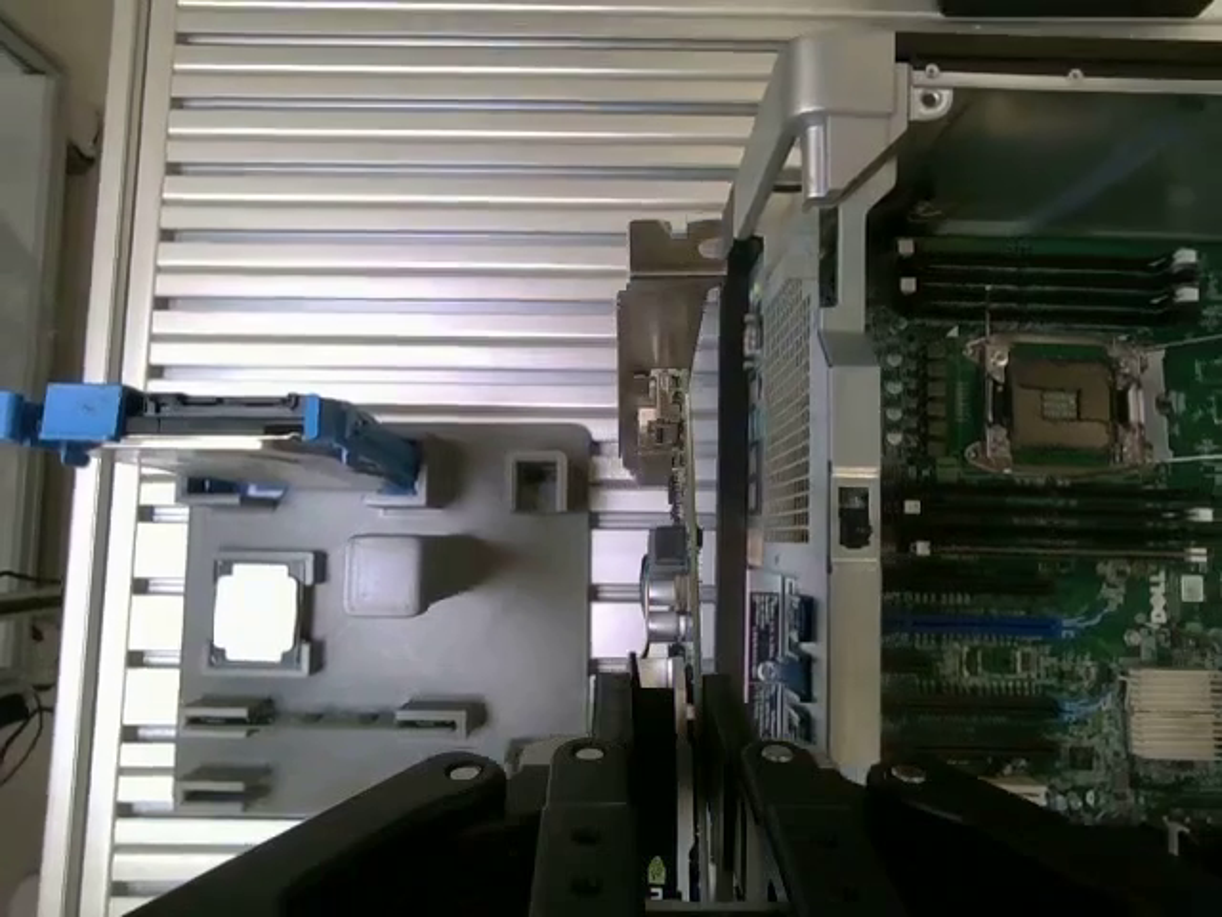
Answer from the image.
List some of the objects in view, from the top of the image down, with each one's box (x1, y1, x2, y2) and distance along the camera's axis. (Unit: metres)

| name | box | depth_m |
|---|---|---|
| green motherboard | [871, 237, 1222, 825] | 0.395 |
| cpu processor | [966, 334, 1170, 476] | 0.395 |
| gray plastic tray | [176, 426, 590, 814] | 0.404 |

